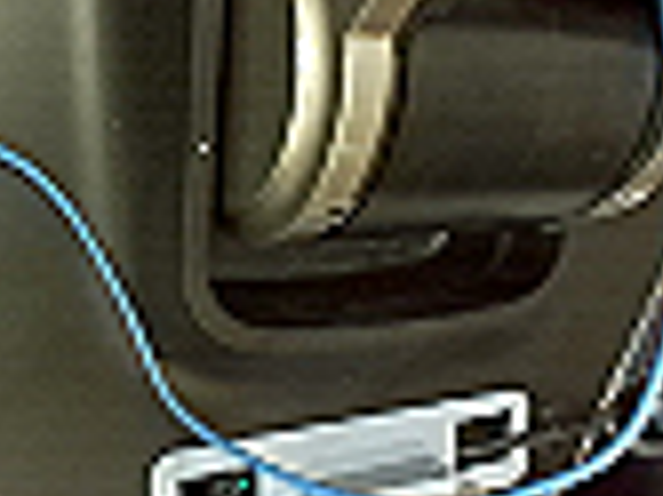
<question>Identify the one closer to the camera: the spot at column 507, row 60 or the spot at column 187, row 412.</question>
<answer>the spot at column 507, row 60</answer>
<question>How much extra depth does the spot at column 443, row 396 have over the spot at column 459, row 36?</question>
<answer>0.15 metres</answer>
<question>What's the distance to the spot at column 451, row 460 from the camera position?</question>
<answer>0.38 metres</answer>
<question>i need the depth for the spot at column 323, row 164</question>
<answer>0.23 metres</answer>
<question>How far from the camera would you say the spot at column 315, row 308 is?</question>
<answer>0.33 metres</answer>
